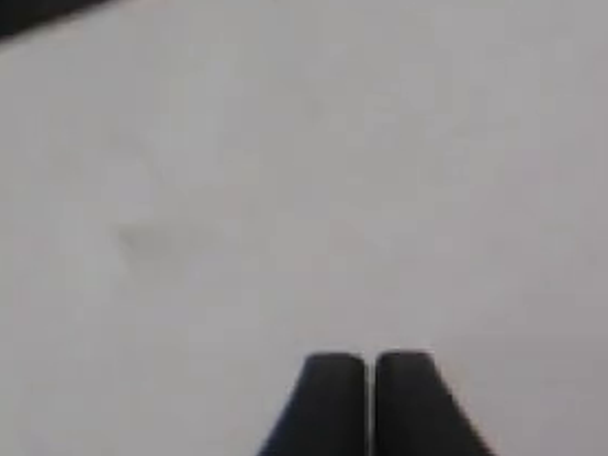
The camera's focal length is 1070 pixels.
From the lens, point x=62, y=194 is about 48.6 centimeters away.
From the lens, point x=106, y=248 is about 44.6 centimeters away.
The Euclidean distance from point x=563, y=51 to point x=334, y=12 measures 12.6 centimeters.
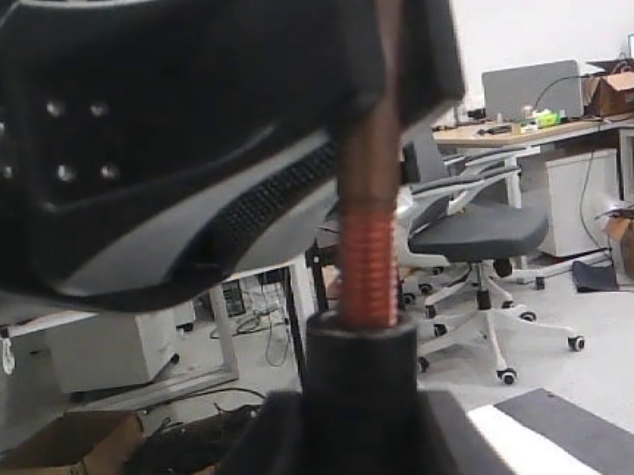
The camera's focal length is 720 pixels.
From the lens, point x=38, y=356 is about 362.1 centimeters away.
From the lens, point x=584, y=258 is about 348.8 centimeters away.
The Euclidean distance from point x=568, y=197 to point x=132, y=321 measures 211.5 centimeters.
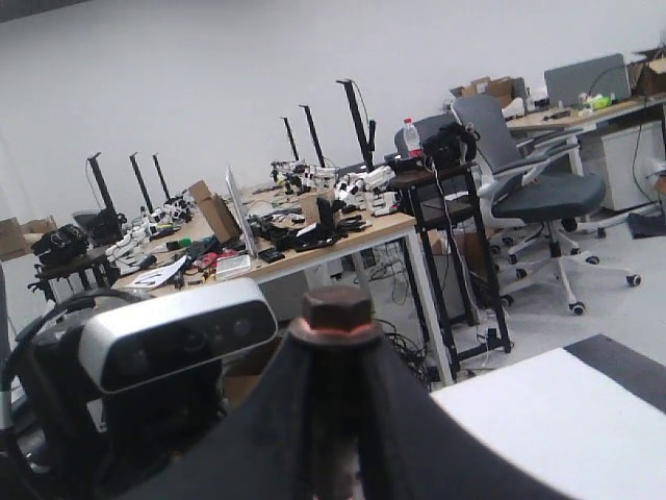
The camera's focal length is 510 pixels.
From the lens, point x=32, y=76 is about 367.8 centimeters away.
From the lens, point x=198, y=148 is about 389.9 centimeters away.
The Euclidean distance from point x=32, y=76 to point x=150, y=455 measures 421.2 centimeters.
